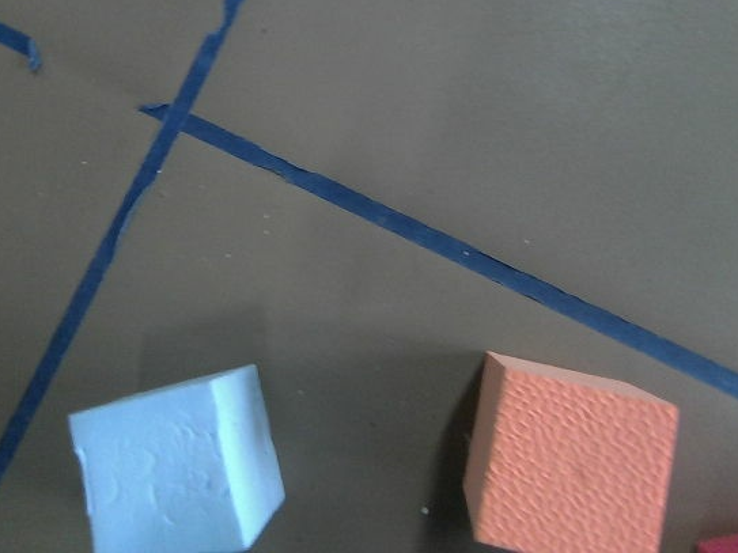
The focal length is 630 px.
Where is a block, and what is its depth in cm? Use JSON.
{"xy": [178, 458], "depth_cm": 23.1}
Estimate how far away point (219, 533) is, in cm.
22.6
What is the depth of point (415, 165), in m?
0.295
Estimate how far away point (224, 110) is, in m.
0.308
